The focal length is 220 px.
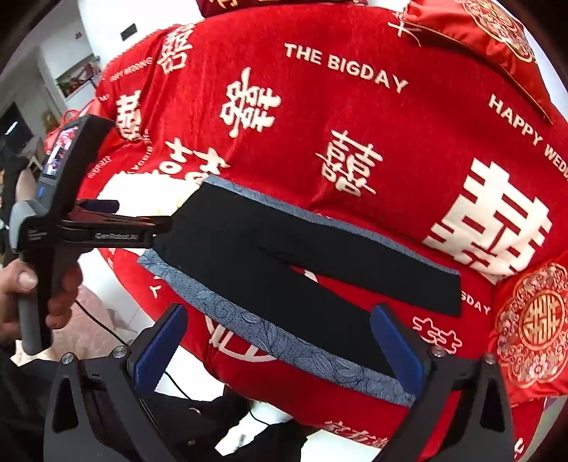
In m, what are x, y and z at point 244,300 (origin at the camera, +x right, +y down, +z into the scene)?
(-0.077, 0.133, 0.468)

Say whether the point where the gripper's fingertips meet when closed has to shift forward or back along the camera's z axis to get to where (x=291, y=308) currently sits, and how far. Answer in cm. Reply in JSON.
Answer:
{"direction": "forward", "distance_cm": 31.9}

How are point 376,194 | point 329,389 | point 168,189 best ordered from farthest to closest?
point 168,189 → point 376,194 → point 329,389

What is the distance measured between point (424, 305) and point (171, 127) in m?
1.045

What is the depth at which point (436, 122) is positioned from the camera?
0.342m

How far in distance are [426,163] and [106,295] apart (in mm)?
1579

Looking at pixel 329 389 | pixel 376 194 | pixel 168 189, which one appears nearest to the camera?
pixel 329 389

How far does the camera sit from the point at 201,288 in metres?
0.478

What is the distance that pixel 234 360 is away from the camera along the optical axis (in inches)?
16.81

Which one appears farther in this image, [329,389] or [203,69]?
[203,69]

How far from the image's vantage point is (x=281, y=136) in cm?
55.8

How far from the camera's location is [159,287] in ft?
1.667

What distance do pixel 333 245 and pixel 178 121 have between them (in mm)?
724

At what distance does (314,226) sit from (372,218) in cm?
16.3

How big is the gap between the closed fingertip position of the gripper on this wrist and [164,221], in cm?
14.7

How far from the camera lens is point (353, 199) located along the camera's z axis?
21.48 inches

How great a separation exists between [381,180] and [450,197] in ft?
0.612

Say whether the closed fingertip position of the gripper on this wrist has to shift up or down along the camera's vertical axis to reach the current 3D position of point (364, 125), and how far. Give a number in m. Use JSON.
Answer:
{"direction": "up", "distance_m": 0.315}

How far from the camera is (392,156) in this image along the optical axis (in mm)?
432

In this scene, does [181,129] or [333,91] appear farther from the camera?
[181,129]

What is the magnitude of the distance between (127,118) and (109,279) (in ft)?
3.122

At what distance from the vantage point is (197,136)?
68.1cm

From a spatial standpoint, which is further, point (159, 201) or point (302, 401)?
point (159, 201)

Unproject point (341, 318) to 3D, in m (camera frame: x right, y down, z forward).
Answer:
(0.132, 0.163, 0.421)

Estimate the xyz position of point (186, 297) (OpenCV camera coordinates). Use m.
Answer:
(-0.220, 0.136, 0.476)

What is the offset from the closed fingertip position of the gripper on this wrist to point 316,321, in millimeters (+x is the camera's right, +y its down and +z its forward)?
(78, 131, 295)

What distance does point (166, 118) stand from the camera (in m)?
0.711
